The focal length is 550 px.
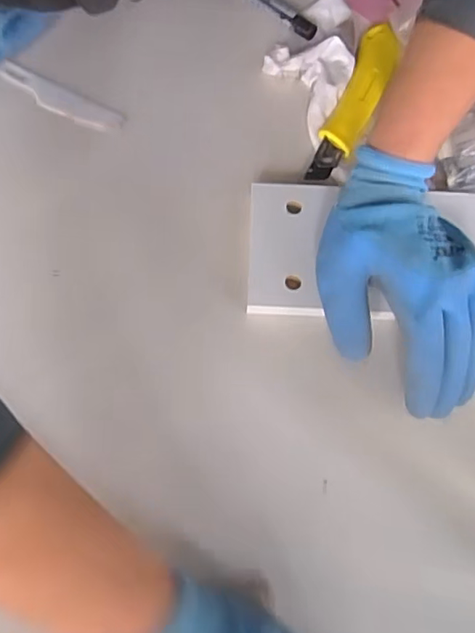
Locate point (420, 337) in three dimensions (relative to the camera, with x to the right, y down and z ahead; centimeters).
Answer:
(11.3, 1.1, 33.9)

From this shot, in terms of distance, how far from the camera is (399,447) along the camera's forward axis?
0.38 meters

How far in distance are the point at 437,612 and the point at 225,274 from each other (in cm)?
26.1

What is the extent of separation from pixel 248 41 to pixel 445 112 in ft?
0.71

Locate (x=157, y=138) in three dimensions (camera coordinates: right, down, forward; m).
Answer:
(-0.065, -0.149, 0.448)

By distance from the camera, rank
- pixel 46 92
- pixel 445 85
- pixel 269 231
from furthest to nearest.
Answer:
1. pixel 46 92
2. pixel 269 231
3. pixel 445 85

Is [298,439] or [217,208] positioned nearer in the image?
[298,439]

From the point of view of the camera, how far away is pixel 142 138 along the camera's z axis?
17.55 inches

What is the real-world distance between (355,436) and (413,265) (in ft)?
0.41

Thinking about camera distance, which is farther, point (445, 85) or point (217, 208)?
point (217, 208)

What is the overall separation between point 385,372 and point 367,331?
4.8cm

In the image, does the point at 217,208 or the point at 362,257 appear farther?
the point at 217,208

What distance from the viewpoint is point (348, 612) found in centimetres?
35.1

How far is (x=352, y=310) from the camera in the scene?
359 mm

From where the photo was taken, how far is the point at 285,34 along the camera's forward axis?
18.52 inches

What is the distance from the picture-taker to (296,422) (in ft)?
1.25

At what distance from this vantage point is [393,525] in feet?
1.20

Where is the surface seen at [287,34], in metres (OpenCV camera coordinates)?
(0.045, -0.249, 0.470)

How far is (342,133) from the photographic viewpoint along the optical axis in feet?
1.39

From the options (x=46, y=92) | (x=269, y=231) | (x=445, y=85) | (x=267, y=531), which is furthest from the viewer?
(x=46, y=92)

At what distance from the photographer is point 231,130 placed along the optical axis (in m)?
0.46

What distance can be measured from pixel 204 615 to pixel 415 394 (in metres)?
0.18

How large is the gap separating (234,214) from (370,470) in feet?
0.70
